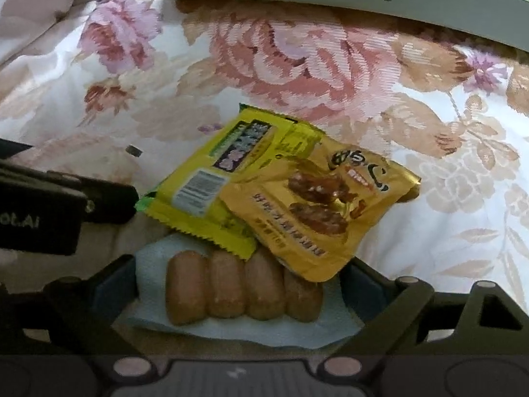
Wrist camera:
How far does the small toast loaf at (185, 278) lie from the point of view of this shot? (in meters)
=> 0.123 meters
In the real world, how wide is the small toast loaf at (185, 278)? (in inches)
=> 0.6 inches
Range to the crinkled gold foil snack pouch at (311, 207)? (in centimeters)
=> 15.6 centimeters
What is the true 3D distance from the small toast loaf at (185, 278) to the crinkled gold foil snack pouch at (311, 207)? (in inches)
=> 2.5 inches
